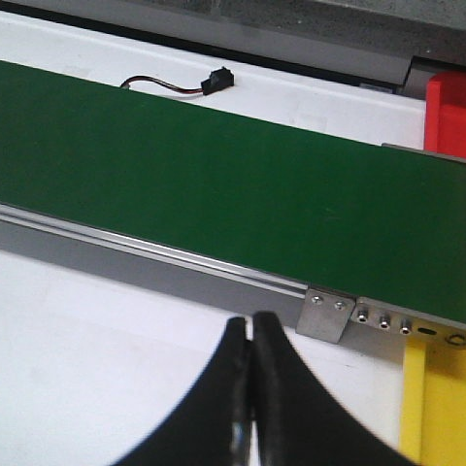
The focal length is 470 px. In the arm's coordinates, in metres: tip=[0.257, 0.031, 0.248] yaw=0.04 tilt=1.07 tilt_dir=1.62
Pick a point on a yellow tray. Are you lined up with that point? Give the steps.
Yellow tray: at (460, 419)
Where the gripper would land if lowered straight down: below the image
Offset right in the image ≈ 0.138 m
Offset up in the image ≈ 0.060 m
Image right, in the arm's axes = (cos(yaw), sin(yaw)) = (cos(0.04), sin(0.04)) = (0.999, 0.040)
Image up, in the arm's axes = (-sin(yaw), cos(yaw)) = (-0.040, 0.999)
Move = offset right * image right + offset up * image up = 0.138 * (0.999, 0.040) + 0.060 * (-0.040, 0.999) = (0.135, 0.065) m
Goal = tip + move = (0.257, 0.031) + (0.135, 0.065) = (0.392, 0.096) m
Length of the move = sqrt(0.135^2 + 0.065^2) = 0.150 m
Lined up (within 0.02 m)? 0.150 >= 0.02, so no
